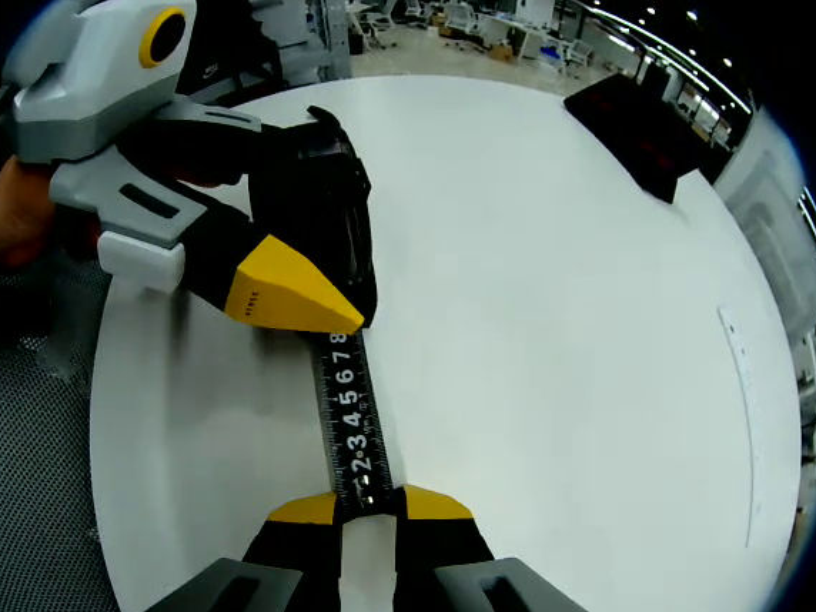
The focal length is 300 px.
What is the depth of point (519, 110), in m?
0.254
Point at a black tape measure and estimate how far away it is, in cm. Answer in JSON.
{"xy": [355, 448], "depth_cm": 11.1}
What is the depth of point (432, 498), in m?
0.093
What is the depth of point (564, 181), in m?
0.199
